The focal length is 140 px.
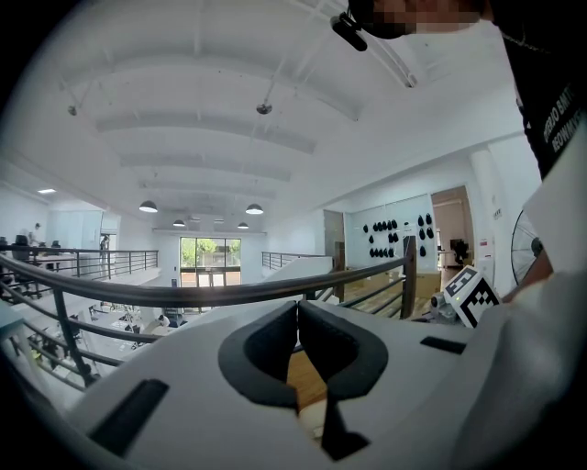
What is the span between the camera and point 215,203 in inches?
212.58

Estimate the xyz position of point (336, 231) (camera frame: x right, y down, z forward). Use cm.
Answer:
(129.7, -7.3, 421.4)

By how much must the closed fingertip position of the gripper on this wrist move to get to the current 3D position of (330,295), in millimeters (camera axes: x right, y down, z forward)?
(701, 1150, 2437)

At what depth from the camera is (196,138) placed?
247.6cm

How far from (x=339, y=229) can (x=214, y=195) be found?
5106mm

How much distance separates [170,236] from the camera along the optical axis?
17.135ft

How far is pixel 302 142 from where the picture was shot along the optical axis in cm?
308.2

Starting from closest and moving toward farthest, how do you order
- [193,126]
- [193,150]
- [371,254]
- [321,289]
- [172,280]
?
[321,289] < [193,126] < [193,150] < [371,254] < [172,280]

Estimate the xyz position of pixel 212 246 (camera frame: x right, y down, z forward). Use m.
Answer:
(-3.717, 0.560, 5.705)

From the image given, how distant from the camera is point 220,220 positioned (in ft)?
19.108

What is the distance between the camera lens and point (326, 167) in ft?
9.916

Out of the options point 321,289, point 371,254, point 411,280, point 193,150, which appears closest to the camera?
point 321,289

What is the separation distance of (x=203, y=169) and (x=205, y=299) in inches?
169.33

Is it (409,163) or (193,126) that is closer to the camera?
(409,163)

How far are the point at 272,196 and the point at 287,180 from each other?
4.282 feet

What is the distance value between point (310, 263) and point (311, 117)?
9.491 ft

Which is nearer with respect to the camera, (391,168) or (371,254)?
(391,168)

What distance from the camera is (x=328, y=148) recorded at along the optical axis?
286.6 centimetres

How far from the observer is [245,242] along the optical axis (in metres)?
6.066

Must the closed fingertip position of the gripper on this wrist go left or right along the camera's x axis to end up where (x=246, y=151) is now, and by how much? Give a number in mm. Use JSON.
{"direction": "left", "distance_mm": 1296}

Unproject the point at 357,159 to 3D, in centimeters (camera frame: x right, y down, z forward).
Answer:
(117.4, -140.7, 228.2)

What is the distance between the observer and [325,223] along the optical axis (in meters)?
4.031

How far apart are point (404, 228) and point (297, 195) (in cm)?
312.6

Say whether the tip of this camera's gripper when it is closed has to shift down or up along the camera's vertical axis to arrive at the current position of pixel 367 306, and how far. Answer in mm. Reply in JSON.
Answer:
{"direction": "down", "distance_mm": 1377}

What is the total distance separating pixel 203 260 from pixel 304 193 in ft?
17.351

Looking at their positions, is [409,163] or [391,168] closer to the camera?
[409,163]

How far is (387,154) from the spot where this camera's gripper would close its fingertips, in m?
2.580
